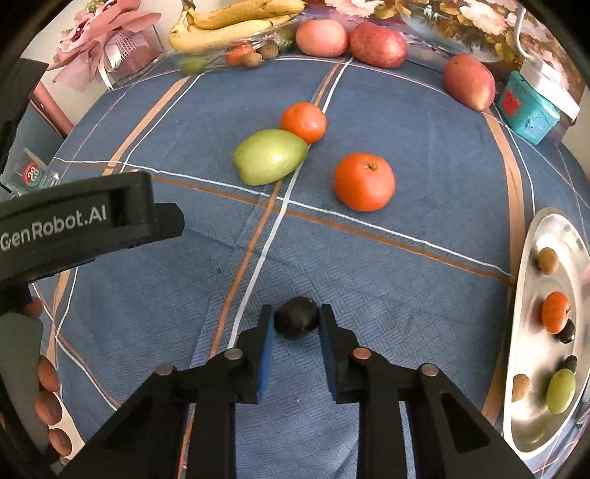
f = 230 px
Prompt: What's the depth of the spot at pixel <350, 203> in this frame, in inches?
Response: around 5.3 in

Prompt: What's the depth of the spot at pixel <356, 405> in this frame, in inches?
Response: around 4.3 in

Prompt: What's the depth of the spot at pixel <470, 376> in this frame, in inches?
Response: around 4.0 in

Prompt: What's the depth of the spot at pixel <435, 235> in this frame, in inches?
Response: around 5.3 in

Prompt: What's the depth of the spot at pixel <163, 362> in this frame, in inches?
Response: around 4.9 in

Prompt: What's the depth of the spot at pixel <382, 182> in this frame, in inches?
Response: around 4.8 in

